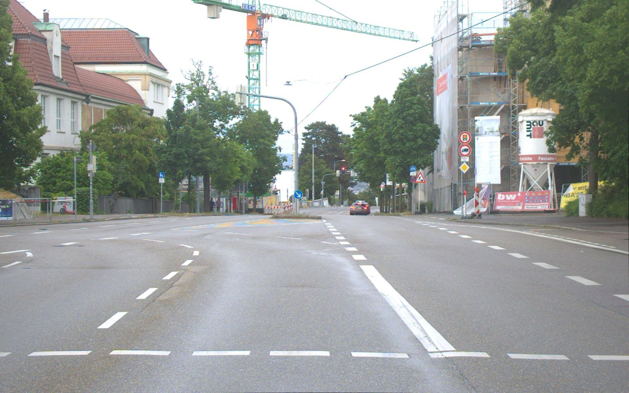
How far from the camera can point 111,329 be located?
11604mm

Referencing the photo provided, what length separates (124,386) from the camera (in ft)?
27.4

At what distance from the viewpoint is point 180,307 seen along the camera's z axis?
13.6 m

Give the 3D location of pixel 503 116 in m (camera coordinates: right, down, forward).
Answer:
(12.19, -4.83, 71.75)

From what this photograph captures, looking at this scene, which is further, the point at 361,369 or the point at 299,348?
the point at 299,348

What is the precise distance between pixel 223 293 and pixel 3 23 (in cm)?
4779

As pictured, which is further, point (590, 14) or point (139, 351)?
point (590, 14)

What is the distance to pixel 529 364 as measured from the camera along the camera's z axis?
9.59m

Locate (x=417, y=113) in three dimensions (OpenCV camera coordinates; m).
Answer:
(7.07, -5.30, 75.75)

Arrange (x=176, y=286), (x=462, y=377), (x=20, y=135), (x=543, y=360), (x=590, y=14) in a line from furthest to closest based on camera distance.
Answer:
(x=20, y=135) > (x=590, y=14) > (x=176, y=286) > (x=543, y=360) > (x=462, y=377)

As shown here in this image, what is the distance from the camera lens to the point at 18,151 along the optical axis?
200 feet

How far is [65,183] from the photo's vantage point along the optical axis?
224 ft

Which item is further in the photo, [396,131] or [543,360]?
[396,131]

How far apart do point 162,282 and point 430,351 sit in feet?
24.7

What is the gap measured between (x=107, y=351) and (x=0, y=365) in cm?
103

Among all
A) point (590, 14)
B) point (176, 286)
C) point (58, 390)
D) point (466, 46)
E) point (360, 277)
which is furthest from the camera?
point (466, 46)

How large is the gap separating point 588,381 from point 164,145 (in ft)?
230

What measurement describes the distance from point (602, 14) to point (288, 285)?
28.3 meters

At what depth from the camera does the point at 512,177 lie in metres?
76.4

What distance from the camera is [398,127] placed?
3043 inches

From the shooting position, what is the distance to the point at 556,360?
32.2 ft

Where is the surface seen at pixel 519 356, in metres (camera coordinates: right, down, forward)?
(1.86, 1.46, 10.09)

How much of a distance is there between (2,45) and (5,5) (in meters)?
2.31
